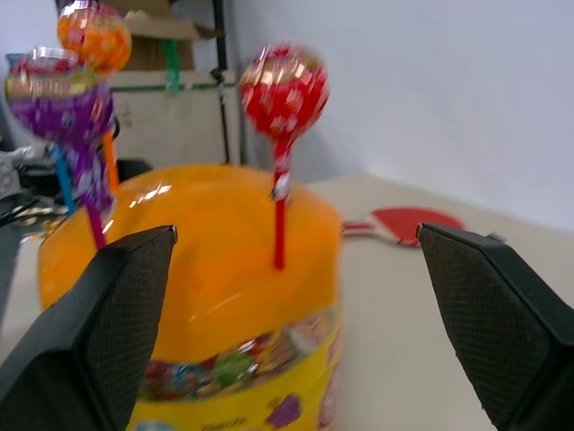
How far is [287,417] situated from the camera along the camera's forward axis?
180 mm

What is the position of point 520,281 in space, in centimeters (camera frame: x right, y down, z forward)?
(4.5, 1.3, 6.6)

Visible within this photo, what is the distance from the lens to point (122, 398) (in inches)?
2.62

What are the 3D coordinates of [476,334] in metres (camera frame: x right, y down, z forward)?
(0.041, 0.026, 0.074)

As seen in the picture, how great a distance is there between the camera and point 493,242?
0.078 meters

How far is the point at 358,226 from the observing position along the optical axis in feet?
1.898

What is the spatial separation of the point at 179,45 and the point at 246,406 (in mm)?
1102

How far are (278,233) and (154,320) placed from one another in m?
0.078

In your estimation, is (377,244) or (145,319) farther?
(377,244)

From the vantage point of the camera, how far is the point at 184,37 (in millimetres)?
1021

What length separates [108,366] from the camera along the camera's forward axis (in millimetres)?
62

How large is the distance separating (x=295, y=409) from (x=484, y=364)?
0.134 metres

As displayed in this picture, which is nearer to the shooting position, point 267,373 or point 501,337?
point 501,337

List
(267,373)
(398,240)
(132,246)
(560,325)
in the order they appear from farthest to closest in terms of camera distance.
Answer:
(398,240)
(267,373)
(132,246)
(560,325)

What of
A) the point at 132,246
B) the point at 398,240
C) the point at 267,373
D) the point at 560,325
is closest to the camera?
the point at 560,325

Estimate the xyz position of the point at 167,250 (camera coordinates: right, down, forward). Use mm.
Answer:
(-32, 11, 97)

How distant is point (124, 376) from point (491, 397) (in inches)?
2.86

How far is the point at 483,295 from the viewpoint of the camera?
7.2 centimetres

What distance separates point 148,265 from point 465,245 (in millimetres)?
73

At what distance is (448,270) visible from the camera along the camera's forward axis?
0.284 ft

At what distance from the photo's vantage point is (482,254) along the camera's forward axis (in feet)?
0.241

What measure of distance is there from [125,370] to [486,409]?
73 mm

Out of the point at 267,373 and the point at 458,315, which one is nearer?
the point at 458,315
